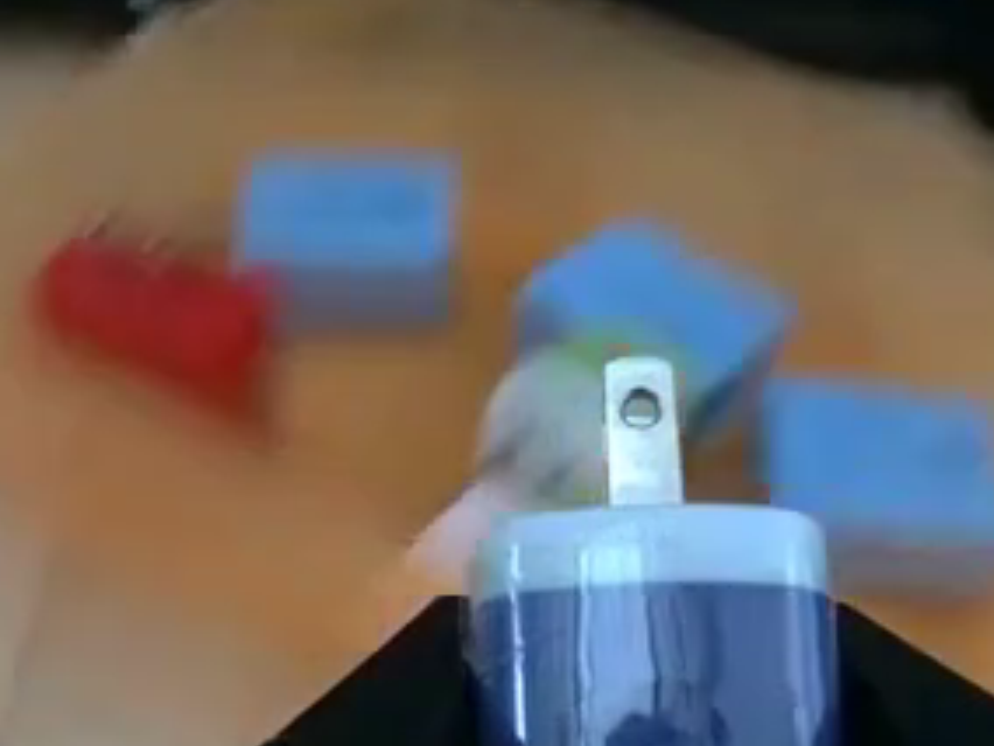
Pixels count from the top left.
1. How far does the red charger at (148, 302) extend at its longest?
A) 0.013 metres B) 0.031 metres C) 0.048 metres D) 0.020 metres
C) 0.048 metres
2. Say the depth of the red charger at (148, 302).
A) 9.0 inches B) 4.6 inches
A) 9.0 inches
